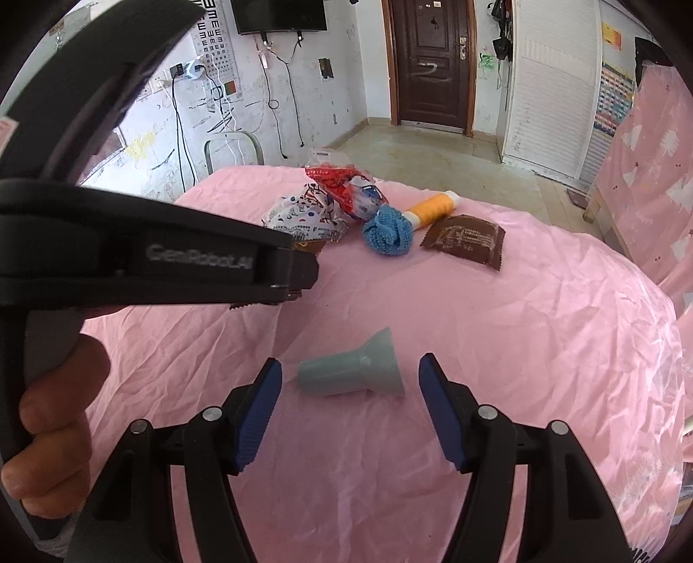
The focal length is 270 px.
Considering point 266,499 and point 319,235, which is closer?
point 266,499

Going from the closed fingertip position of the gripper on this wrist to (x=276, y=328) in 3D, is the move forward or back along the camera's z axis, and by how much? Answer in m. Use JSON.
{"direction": "forward", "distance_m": 0.027}

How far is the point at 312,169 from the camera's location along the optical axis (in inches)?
6.95

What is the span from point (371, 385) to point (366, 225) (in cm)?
10.8

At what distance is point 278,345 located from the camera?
0.149 m

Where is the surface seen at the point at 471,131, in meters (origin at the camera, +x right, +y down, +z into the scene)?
(1.309, -1.740, 2.198)

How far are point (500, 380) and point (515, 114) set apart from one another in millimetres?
2410

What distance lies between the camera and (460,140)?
2.150 m

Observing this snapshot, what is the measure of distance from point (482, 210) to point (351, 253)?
126 mm

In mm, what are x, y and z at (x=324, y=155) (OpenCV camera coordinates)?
(-18, -107, 184)

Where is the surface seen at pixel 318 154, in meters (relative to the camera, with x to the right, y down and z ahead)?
(-0.023, -0.109, 0.184)

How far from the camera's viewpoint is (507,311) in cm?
14.4

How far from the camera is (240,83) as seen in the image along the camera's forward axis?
98.8 centimetres

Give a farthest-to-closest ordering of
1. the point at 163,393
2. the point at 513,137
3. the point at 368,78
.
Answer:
the point at 368,78
the point at 513,137
the point at 163,393

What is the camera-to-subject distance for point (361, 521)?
3.34 inches

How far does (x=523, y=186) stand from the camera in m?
1.597

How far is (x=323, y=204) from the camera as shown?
19.5 cm

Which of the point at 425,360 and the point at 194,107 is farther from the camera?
the point at 194,107

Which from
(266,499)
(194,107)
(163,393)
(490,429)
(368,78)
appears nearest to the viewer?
(490,429)

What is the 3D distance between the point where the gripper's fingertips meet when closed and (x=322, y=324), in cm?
3.6

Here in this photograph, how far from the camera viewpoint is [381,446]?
0.108 m

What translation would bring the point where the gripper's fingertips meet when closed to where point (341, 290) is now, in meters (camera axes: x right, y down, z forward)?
(-0.005, -0.039, 0.041)

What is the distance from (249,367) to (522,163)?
2558 millimetres

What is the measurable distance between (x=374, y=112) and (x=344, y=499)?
3.224 meters

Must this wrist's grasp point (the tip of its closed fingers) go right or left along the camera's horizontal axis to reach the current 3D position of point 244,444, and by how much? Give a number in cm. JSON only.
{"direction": "left", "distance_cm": 3.3}

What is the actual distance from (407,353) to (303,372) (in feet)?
0.183
